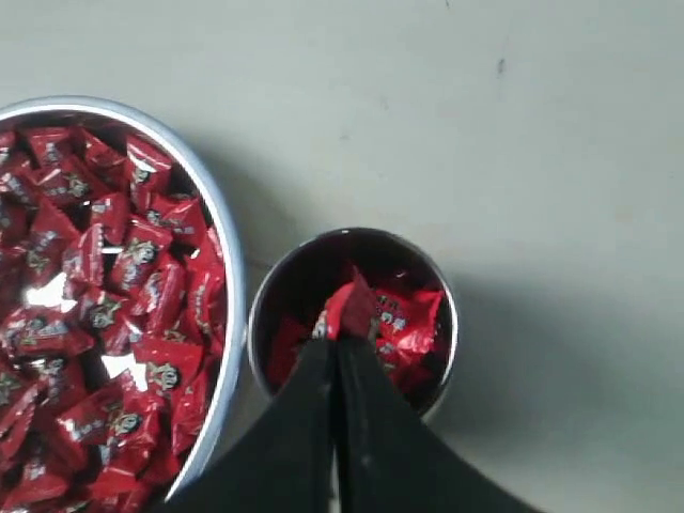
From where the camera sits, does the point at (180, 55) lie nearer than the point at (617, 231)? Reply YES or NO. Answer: NO
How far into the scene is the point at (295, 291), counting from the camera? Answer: 184 mm
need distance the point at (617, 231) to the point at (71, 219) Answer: 259 mm
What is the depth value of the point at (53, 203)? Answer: 270 mm
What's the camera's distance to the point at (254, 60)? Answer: 292 mm
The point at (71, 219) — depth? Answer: 271 mm
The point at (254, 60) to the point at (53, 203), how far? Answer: 129 mm
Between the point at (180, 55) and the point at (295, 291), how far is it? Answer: 188 mm
